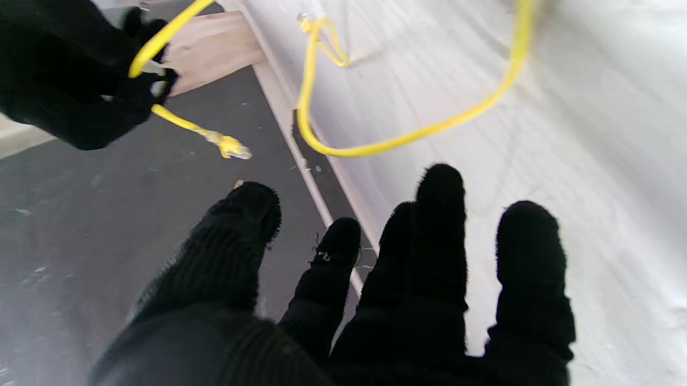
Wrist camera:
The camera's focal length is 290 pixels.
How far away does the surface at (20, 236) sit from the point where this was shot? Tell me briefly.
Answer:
534 millimeters, roughly.
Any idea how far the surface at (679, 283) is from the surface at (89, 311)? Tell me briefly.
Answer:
~693 millimeters
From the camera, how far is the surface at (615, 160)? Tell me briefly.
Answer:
Around 112 millimeters.
